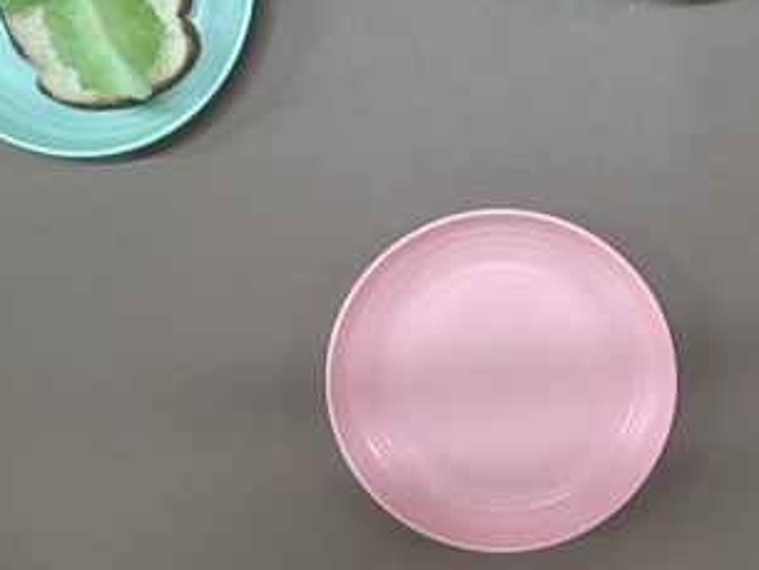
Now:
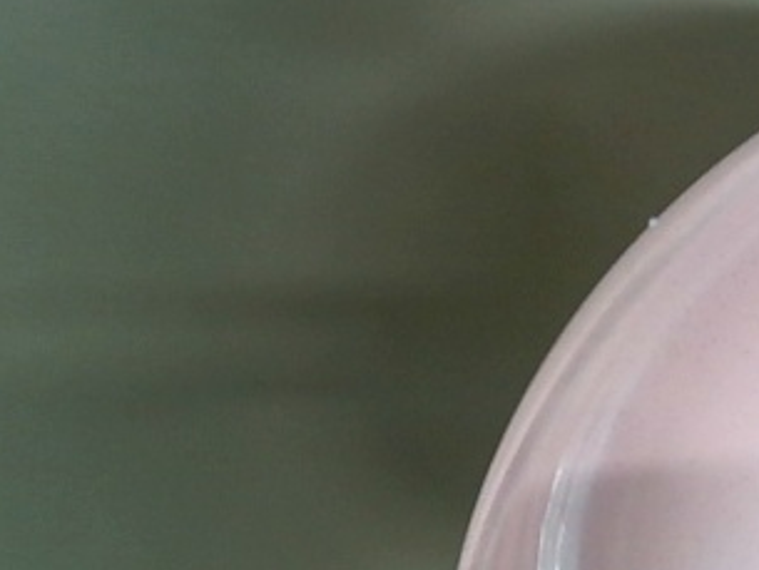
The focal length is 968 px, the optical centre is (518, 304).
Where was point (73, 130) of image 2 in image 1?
[341, 271]
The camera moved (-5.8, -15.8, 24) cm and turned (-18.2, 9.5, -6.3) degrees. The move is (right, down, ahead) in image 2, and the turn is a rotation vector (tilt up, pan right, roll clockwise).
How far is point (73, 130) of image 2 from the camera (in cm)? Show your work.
Match in image 1: (341, 271)
Lens distortion: small
With the camera's turn undone = (341, 271) rotated by (18.2, -9.5, 6.3) degrees = (172, -93)
Disparity in y = -93 - 130 = -223 px
Pixels from centre = -93 - 304 = -397 px
Depth = (focal length * move down - pixels from centre * move ahead) / disparity = (968 * (-15.8) - (-397) * 24) / (-223) = (-15294.4 - (-9528)) / (-223) = -5766.4 / (-223) = 25.9 cm
